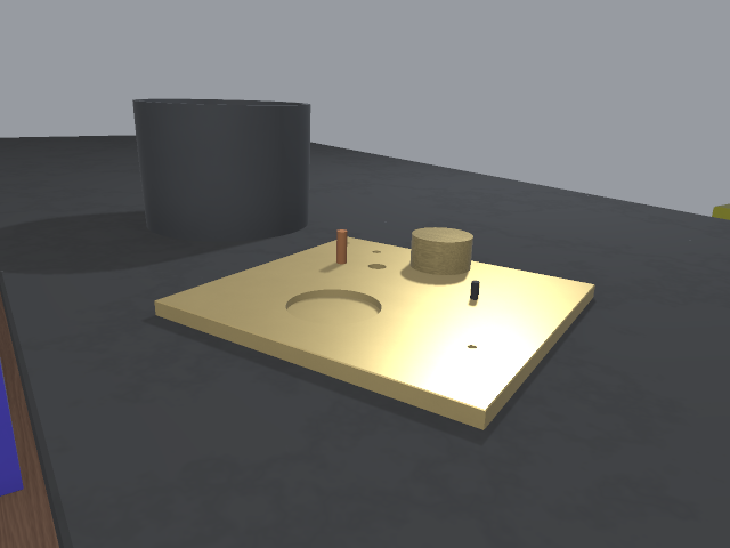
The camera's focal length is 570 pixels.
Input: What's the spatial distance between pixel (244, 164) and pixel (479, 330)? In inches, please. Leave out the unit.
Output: 9.7
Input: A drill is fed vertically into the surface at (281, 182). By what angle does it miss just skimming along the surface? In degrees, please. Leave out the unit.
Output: 1
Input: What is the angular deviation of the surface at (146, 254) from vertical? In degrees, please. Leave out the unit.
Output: 90
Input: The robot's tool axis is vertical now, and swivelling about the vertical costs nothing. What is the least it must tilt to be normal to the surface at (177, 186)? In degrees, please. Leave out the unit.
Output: 89
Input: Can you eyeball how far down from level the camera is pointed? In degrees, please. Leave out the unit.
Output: 18
